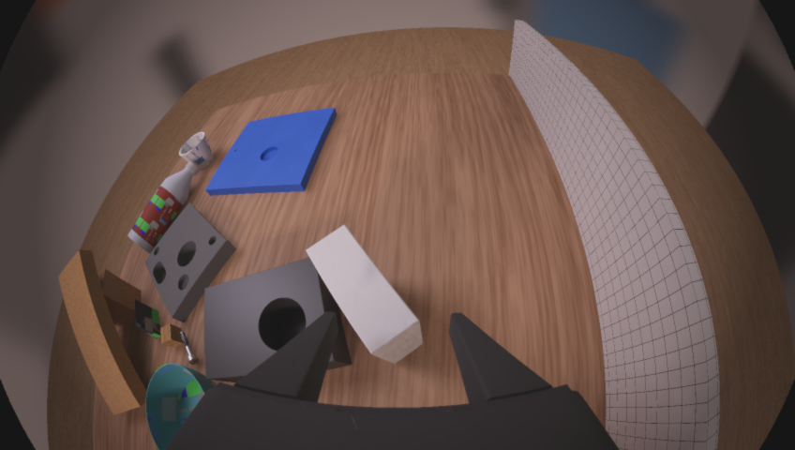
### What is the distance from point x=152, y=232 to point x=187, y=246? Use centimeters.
11.1

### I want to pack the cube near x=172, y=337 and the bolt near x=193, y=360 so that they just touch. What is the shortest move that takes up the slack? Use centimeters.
0.6

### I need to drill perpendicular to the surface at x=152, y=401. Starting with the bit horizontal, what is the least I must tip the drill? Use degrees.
3

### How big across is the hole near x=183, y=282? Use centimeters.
2.5

